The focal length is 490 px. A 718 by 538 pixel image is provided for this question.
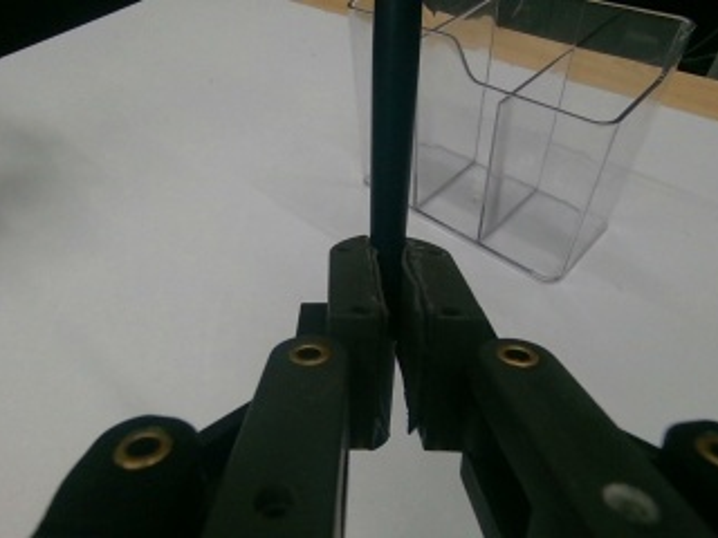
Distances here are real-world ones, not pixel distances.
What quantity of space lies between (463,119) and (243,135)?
0.597 ft

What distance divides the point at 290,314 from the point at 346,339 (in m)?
0.160

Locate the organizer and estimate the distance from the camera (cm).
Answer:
[546,144], 18.7 cm

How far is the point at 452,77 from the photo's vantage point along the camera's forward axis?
19.9 cm

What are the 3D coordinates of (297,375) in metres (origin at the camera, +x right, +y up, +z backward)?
(-0.009, -0.015, -0.067)

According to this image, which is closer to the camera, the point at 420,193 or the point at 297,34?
the point at 420,193

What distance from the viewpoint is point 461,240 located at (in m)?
0.257

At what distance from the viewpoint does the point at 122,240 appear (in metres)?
0.275

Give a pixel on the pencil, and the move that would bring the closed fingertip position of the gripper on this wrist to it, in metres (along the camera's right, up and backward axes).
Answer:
[393, 110], offset (0.000, 0.032, 0.032)

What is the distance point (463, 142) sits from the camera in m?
0.216

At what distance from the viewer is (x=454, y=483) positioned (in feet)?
0.585

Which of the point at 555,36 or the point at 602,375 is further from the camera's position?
the point at 555,36

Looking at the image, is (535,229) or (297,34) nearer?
(535,229)

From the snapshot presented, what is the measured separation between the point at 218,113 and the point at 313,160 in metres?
0.100

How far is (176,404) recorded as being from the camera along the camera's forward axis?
0.206 metres

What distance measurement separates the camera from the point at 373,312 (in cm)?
7.8

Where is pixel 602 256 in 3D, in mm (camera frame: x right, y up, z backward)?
(120, 6, -243)

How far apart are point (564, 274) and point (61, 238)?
275 mm

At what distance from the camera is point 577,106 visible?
0.233m
